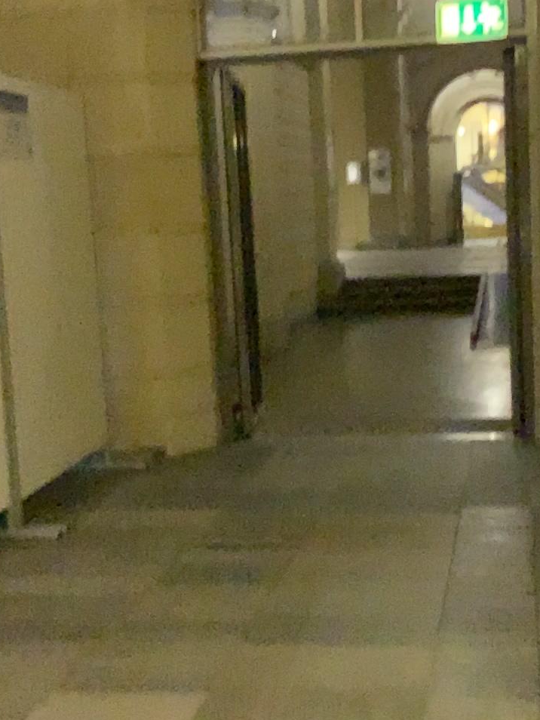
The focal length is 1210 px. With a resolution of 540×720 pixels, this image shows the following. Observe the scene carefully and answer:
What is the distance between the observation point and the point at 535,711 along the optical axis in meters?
3.07

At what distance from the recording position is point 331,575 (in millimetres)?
4293

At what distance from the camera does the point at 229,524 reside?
4995mm

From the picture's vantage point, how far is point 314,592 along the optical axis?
413 cm

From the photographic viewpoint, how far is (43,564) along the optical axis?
4.61m
